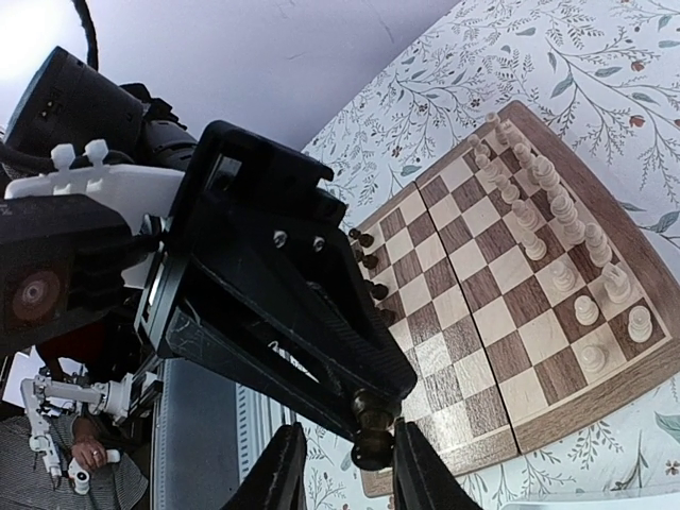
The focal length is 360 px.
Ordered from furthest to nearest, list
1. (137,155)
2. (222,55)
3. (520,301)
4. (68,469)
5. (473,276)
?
(68,469)
(222,55)
(473,276)
(520,301)
(137,155)

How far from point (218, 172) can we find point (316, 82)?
0.631m

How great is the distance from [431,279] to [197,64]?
1.965 ft

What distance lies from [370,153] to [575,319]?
1.260 ft

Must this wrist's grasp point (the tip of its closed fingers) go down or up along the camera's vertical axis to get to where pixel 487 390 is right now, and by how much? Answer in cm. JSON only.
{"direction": "down", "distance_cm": 4.6}

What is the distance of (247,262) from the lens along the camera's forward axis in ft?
0.343

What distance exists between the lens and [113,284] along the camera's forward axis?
3.67 inches

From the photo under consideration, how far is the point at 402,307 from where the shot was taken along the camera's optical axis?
326 mm

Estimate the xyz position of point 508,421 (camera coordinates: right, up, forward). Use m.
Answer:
(0.113, -0.115, 0.210)

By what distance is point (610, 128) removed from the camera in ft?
0.822

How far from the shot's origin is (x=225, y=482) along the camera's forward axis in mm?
447

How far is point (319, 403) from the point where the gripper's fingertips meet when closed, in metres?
0.014

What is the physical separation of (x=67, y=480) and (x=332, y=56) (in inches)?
50.23

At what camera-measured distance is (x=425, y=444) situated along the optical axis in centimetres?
7.7

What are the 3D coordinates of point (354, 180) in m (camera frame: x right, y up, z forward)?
(0.018, 0.105, 0.519)

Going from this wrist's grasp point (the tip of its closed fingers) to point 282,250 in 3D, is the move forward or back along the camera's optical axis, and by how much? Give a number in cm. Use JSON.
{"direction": "forward", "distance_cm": 2.8}

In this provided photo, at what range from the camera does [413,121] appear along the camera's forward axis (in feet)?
1.547

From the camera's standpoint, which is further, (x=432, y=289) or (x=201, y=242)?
(x=432, y=289)

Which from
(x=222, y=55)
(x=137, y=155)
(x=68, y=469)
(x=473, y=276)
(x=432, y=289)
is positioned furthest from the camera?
(x=68, y=469)

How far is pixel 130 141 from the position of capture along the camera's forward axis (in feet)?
0.483

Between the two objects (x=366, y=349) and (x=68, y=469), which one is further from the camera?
(x=68, y=469)

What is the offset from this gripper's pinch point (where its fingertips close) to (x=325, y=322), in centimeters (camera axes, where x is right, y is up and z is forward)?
(-0.6, 3.3, 0.7)

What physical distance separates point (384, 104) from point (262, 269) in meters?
0.514

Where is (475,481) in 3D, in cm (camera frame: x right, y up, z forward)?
(10.2, -17.5, 22.6)

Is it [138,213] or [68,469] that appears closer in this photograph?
[138,213]

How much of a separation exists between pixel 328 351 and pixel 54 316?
0.258 ft

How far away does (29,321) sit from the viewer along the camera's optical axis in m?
0.068
